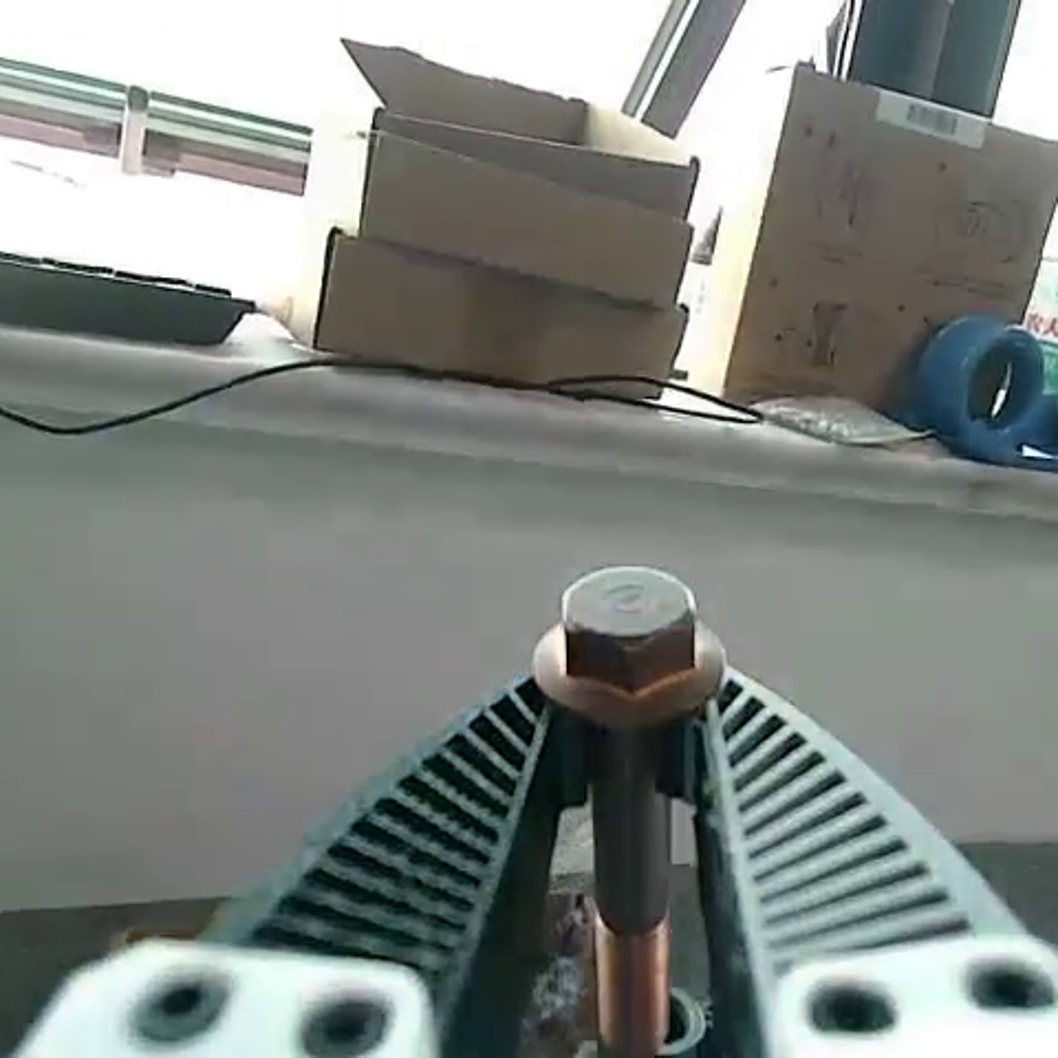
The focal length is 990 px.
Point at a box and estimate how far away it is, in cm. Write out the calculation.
Position in the image: (891, 214)
Endpoints: (722, 218), (1024, 308)
Size in pixels = sqrt((1024 - 722)^2 + (308 - 218)^2) = 315 px
Real size ≈ 19.0 cm
Distance = focal length * real size / size in pixels = 990 * 19.0 / 315 = 59.7 cm
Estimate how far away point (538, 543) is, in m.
0.479
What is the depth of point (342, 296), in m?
0.401
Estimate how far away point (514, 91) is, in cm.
53.8
